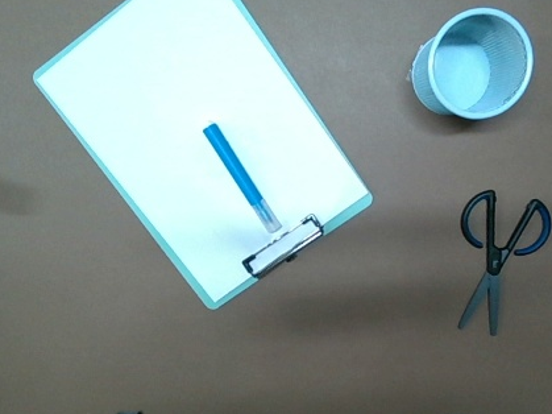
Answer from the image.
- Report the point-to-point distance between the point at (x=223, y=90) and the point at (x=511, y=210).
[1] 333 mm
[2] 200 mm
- [1]
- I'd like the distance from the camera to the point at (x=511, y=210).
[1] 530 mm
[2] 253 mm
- [1]
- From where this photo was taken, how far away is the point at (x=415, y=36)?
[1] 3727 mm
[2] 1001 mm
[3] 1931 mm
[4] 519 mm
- [4]
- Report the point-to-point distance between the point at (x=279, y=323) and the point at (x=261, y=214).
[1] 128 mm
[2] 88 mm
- [1]
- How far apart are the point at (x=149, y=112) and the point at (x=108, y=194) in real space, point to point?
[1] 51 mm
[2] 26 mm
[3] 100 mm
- [3]
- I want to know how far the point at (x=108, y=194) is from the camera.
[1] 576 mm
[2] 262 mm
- [1]
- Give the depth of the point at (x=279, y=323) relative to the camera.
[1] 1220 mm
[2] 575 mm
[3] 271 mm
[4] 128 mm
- [2]
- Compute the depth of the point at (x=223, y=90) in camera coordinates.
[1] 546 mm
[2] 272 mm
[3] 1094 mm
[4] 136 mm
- [1]
